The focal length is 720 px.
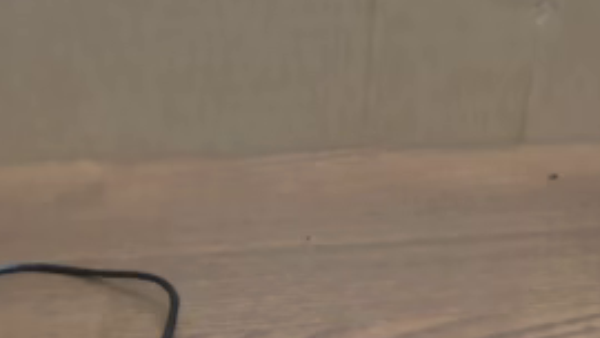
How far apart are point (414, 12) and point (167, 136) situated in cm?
22.8

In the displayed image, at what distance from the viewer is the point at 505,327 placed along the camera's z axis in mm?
403

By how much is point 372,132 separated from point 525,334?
0.28 metres

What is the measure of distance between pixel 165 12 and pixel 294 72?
112mm

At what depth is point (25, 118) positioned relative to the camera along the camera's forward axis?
0.59 meters

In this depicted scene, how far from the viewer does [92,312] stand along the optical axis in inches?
16.28

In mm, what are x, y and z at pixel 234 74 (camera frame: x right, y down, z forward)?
(-53, -76, 603)

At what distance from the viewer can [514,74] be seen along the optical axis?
63.6cm

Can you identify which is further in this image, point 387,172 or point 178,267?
point 387,172

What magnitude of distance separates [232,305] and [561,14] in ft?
1.28

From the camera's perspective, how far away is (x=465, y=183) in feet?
1.90

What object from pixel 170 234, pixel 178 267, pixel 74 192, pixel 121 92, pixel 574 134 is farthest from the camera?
pixel 574 134

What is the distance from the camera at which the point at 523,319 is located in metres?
0.41

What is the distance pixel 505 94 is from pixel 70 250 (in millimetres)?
390

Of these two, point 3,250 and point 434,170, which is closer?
point 3,250

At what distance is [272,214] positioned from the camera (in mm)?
527

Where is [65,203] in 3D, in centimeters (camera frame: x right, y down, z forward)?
(-17.3, 2.6, 53.9)

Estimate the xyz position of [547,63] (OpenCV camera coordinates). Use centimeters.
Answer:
(21.6, -9.1, 63.7)

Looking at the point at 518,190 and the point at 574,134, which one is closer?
the point at 518,190

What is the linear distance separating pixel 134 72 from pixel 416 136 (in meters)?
0.25

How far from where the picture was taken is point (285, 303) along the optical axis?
422 mm

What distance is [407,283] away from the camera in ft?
1.46

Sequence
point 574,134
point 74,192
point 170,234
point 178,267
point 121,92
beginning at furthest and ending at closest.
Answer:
point 574,134 → point 121,92 → point 74,192 → point 170,234 → point 178,267
